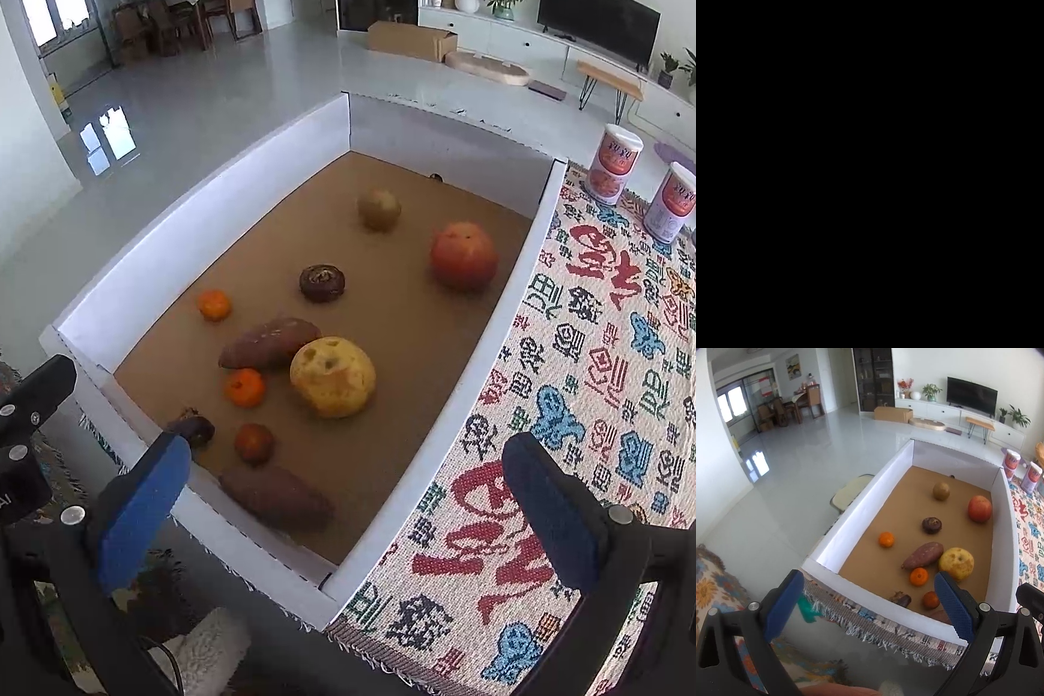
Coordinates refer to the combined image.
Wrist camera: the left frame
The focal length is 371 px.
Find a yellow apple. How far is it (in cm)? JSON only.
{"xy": [333, 376], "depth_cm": 24.5}
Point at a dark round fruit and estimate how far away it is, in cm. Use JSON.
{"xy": [322, 282], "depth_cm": 32.9}
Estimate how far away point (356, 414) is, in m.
0.277
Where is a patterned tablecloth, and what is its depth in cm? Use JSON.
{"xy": [638, 372], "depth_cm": 29.8}
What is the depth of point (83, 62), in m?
2.890
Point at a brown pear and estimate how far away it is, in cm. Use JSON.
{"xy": [379, 210], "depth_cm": 37.7}
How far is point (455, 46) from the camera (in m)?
2.051
